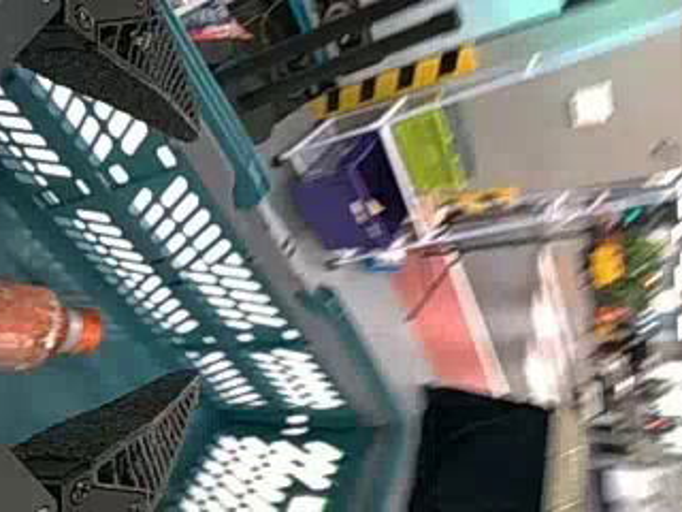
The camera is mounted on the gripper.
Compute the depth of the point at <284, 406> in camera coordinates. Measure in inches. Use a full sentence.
Measured from the camera, the point at <284, 406> is 18.8 inches away.
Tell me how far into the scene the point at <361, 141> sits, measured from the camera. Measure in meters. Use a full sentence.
From the viewpoint of this photo, the point at <361, 141> is 1.875 meters away.
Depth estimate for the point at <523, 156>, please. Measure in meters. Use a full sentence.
From the viewpoint of this photo, the point at <523, 156> is 1.937 meters away.
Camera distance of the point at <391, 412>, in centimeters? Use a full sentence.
The depth of the point at <391, 412> is 41.3 centimeters.
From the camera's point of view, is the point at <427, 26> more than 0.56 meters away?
Yes.
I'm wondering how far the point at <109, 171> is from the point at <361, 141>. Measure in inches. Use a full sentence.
The point at <361, 141> and the point at <109, 171> are 63.0 inches apart.
